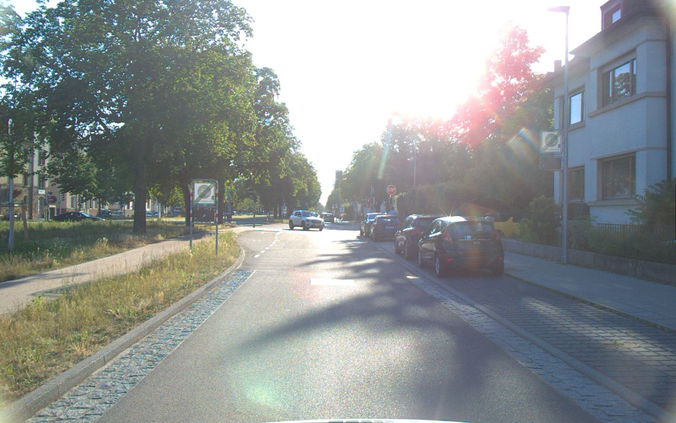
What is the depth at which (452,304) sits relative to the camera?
10315 mm

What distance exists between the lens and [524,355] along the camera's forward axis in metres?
6.59

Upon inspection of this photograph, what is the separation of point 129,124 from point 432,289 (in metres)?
14.7

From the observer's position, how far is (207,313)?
899 cm

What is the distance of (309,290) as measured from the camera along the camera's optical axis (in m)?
11.6

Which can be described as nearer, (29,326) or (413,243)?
(29,326)

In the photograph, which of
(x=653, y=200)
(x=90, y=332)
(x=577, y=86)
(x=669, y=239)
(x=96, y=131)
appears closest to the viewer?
(x=90, y=332)

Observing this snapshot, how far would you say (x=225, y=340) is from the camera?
23.0 ft

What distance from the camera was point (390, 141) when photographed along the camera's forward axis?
50.2 m

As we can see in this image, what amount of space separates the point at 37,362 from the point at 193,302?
406 centimetres

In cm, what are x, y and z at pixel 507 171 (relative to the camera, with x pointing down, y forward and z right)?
(-181, 2916, 844)

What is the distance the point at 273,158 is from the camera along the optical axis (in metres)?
44.7

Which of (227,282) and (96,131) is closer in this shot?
(227,282)

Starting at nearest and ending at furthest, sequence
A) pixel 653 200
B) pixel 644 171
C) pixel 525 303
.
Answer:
pixel 525 303
pixel 653 200
pixel 644 171

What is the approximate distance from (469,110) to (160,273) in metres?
26.3

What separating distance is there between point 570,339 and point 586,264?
906cm

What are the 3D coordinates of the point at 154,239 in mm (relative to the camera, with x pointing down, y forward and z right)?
(1306, 24689, -8194)

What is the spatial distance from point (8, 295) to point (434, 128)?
140 feet

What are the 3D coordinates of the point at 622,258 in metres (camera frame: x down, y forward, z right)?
(1.16, 13.77, 6.76)

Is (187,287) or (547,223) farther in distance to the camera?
(547,223)

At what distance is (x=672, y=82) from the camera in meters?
16.6

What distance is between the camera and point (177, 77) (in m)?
21.7

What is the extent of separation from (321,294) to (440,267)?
442cm
